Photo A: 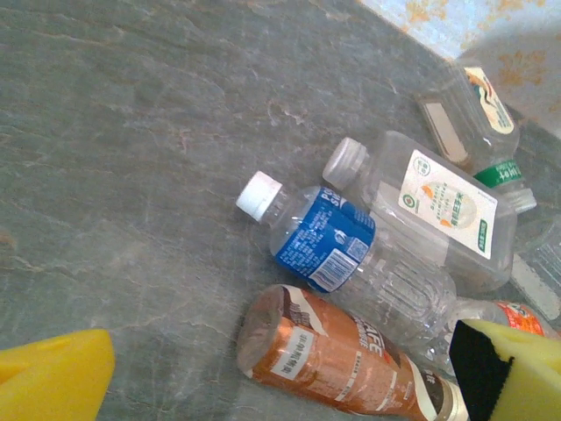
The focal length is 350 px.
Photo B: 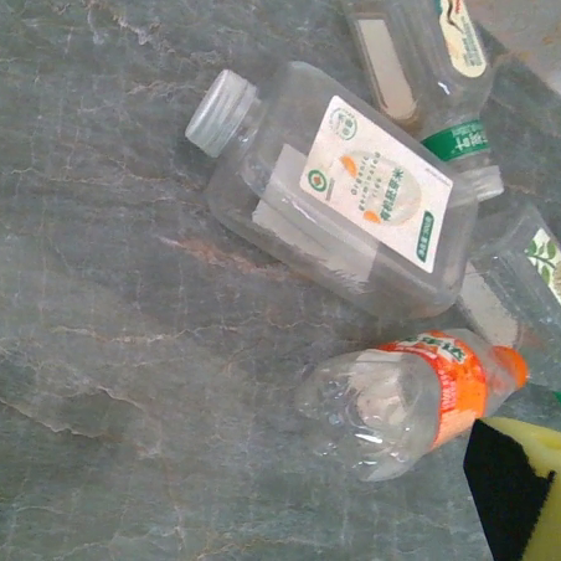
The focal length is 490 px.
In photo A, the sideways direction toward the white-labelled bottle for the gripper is right.
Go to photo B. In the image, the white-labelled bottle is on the right.
